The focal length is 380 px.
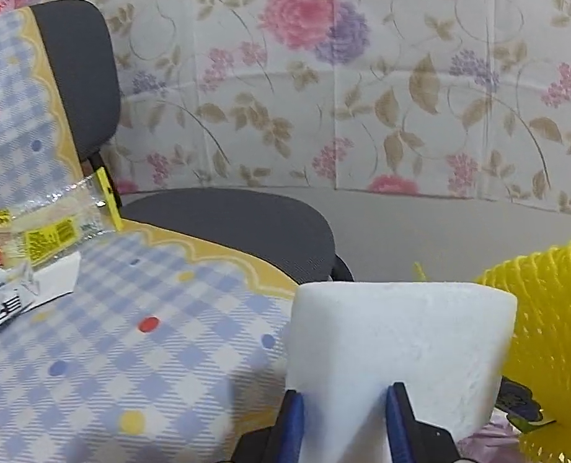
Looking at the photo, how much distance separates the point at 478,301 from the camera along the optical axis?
0.13m

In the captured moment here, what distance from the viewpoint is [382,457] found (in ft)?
0.36

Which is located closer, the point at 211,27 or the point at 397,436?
the point at 397,436

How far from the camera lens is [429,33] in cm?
44.1

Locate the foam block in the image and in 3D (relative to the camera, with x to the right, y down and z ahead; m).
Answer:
(400,350), at (0.036, 0.037, 0.113)

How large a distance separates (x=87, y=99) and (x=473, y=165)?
1.811ft

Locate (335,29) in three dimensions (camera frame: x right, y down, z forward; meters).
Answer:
(0.057, -0.286, 0.478)

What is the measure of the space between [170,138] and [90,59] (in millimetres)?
210

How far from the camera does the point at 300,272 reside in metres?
0.29

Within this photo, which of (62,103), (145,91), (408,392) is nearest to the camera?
(408,392)

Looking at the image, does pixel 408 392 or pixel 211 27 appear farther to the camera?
pixel 211 27

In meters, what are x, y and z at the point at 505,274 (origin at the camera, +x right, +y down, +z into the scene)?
(0.110, 0.018, 0.169)

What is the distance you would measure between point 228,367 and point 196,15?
1.737ft

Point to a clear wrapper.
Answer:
(35,229)

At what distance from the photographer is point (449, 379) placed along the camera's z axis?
0.407 ft

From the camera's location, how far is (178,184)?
666 mm

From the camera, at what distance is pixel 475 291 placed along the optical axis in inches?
5.12

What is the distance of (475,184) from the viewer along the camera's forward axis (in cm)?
51.1

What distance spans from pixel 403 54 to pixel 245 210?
0.31 meters
